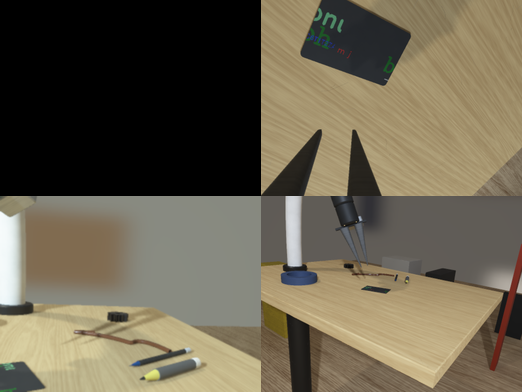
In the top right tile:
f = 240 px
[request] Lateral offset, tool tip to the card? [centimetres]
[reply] 0.8 right
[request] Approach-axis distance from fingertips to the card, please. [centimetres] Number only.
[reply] 8.0
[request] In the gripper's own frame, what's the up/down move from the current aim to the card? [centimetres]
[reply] 4.3 up
